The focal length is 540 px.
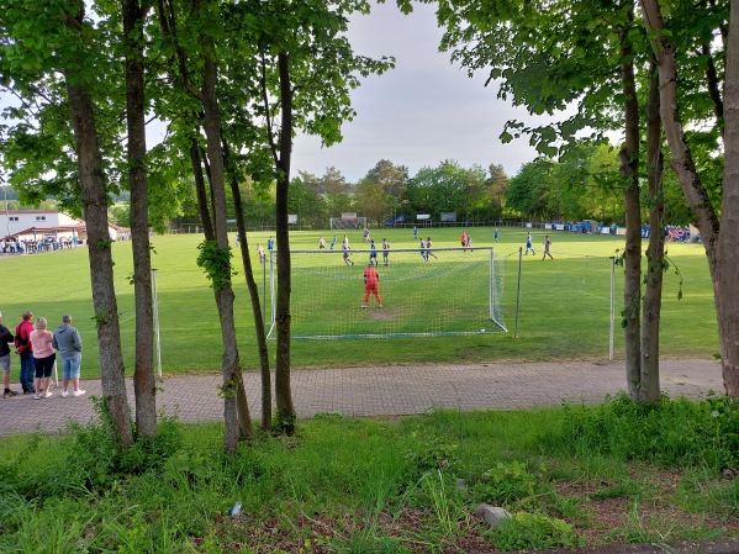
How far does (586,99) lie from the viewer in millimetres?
5491

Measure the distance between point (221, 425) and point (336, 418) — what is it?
5.33ft

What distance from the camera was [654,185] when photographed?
220 inches

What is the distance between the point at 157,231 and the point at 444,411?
4.64m

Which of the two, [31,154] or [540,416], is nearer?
[31,154]

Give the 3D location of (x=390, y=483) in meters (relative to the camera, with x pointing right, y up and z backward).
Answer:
(0.14, -1.39, -3.64)

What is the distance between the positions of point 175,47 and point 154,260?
35058 mm

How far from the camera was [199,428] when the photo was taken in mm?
7255

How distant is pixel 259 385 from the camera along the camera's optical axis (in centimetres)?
1001

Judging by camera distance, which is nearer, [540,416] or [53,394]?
[540,416]

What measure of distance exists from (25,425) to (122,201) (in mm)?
3838

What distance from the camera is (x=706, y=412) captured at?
469 centimetres

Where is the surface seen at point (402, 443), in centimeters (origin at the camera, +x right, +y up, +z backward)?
(31, -157, -510)

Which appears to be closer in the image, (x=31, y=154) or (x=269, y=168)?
(x=31, y=154)

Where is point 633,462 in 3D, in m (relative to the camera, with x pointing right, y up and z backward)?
(2.15, -1.51, -4.41)

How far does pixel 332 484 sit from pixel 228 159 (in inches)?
159

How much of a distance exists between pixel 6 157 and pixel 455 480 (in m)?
5.00

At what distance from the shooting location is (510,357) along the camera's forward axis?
12027mm

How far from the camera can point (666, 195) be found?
606cm

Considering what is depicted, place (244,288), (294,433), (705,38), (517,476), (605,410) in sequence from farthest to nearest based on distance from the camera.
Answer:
(244,288) → (294,433) → (605,410) → (705,38) → (517,476)

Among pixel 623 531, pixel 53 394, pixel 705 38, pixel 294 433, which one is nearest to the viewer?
pixel 623 531

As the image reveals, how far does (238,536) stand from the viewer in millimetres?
3081

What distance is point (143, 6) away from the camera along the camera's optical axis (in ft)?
15.8
